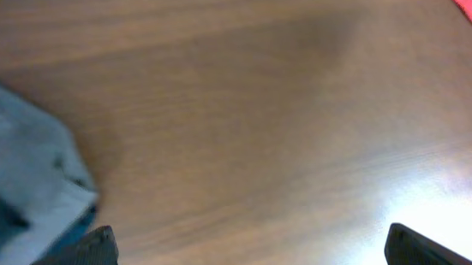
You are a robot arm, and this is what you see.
Work out how far the gripper fingertips are from the grey garment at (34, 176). [inches] Digits only.
11.7
